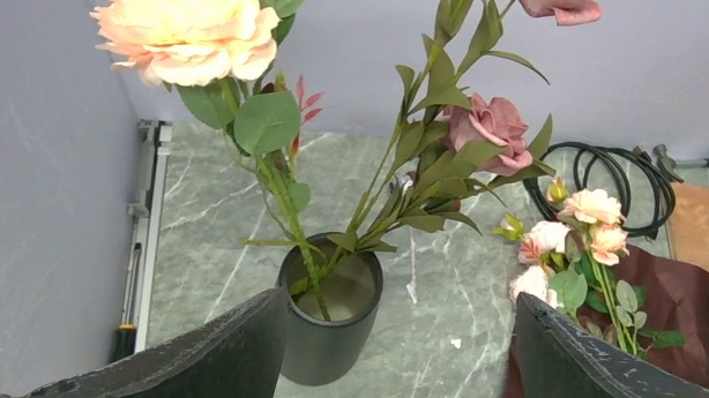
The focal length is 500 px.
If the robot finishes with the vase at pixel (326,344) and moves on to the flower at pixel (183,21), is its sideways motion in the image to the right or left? left
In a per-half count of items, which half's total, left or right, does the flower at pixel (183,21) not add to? right
